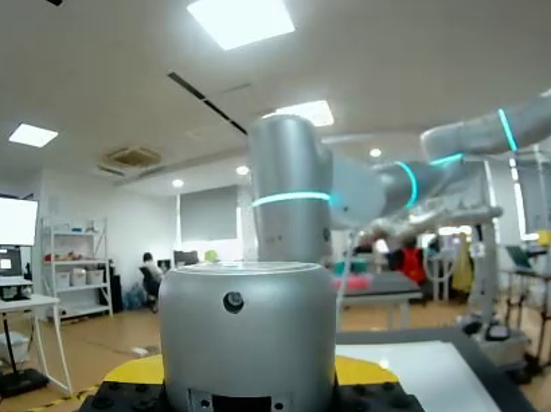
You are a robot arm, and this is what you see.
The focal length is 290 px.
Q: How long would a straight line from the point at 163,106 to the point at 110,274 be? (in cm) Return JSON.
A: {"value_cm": 336}
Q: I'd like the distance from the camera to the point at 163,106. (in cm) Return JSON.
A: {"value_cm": 282}
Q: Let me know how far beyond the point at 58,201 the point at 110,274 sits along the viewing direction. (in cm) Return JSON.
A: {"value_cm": 60}
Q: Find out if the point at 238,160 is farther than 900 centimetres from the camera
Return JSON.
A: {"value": false}
